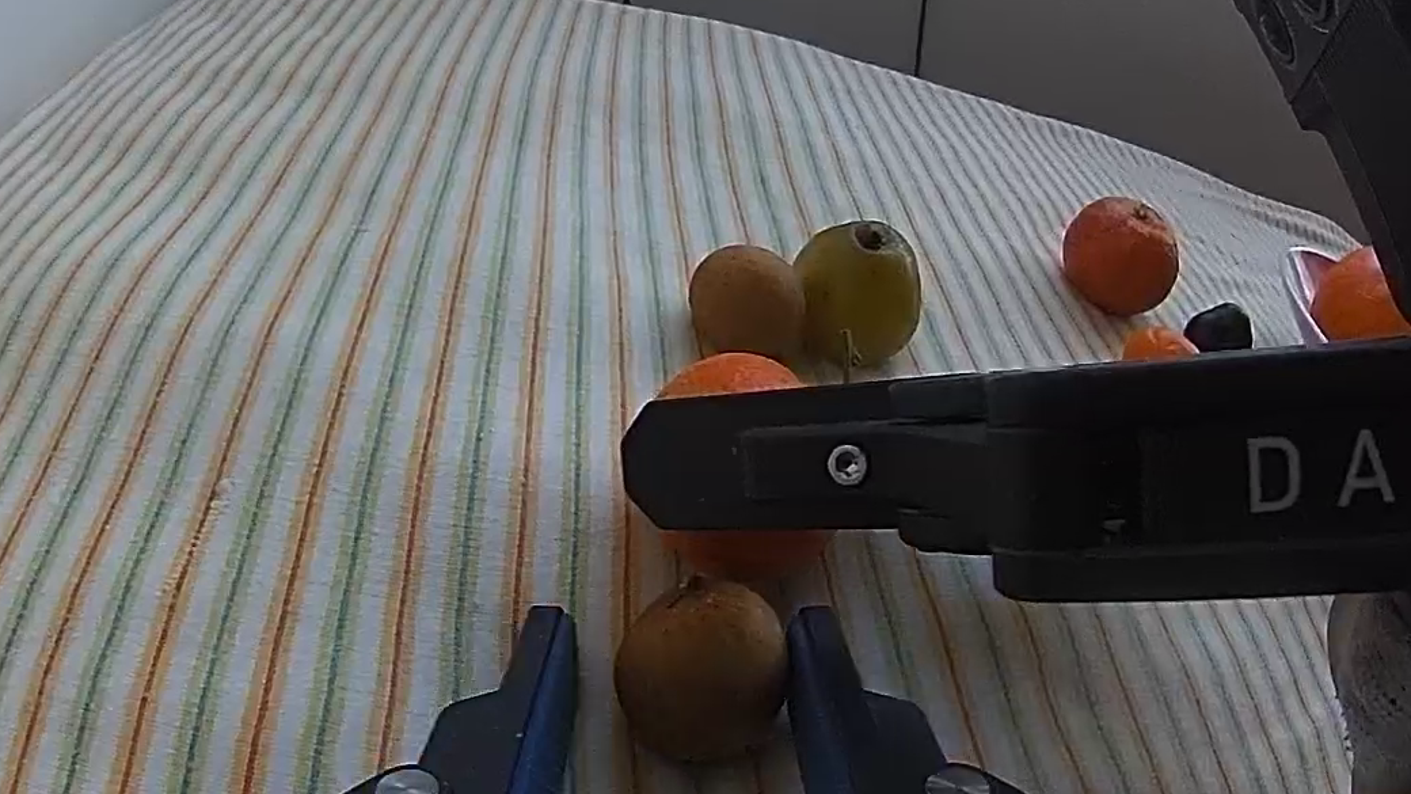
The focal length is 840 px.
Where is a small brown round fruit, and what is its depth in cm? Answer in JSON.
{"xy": [702, 664], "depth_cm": 11.0}
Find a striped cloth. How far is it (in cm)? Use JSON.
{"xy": [197, 455], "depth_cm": 13.2}
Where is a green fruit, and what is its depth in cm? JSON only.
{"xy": [860, 291], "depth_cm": 18.5}
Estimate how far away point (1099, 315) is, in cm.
24.5
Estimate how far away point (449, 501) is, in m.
0.139
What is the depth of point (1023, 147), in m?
0.330
